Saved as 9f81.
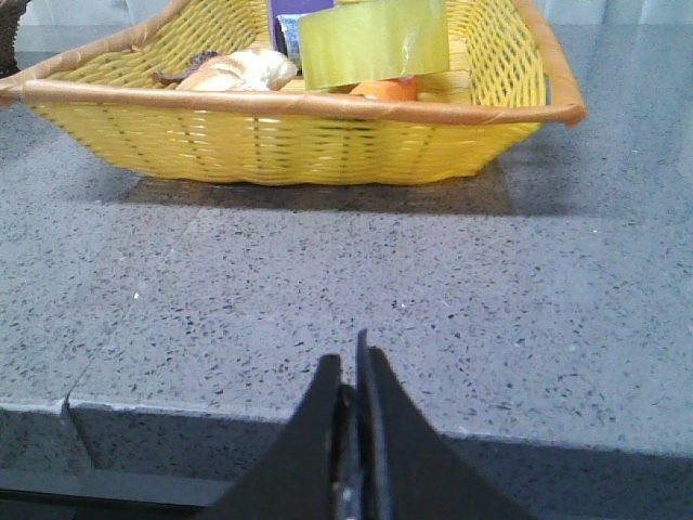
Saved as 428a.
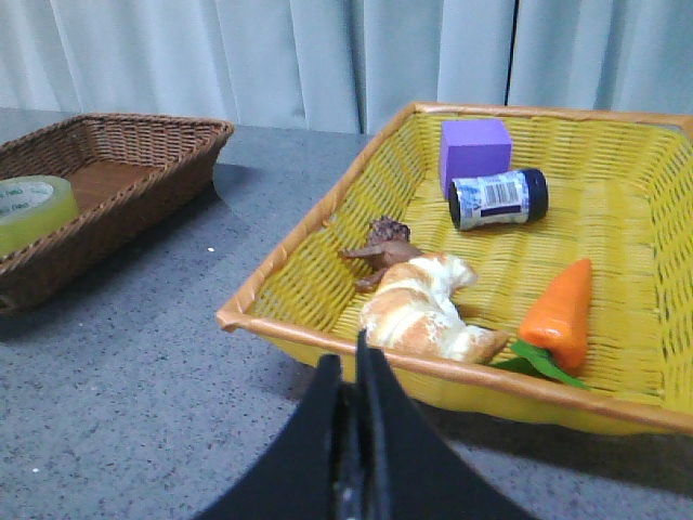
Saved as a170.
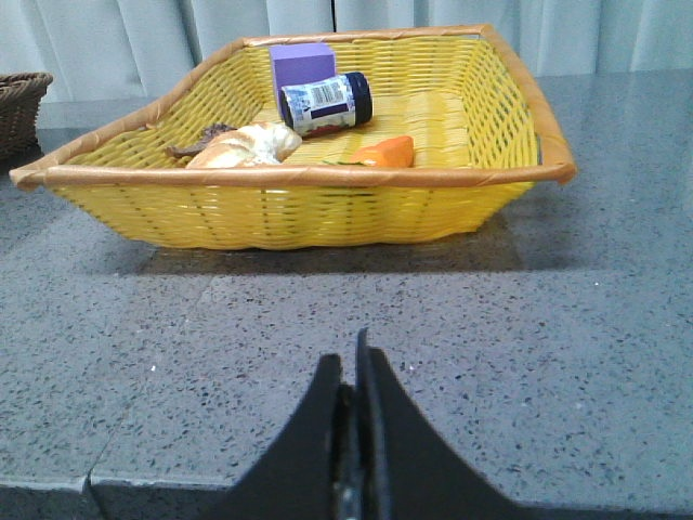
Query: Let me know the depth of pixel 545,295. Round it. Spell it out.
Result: Twenty-seven centimetres.
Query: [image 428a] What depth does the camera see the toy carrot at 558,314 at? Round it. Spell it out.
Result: Thirty-two centimetres.
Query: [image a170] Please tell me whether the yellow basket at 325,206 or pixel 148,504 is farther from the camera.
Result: The yellow basket at 325,206.
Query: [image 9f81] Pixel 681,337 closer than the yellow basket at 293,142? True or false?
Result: True.
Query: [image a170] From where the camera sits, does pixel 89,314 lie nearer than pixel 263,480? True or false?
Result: False.
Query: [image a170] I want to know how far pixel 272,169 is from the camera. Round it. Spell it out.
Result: Twenty-seven centimetres.
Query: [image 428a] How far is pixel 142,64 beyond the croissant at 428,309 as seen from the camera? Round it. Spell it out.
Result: Fifty-two centimetres.
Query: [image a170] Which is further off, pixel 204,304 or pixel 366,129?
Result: Pixel 366,129.
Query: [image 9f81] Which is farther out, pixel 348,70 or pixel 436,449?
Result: Pixel 348,70.
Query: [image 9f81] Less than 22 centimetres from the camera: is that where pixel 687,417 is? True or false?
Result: True.
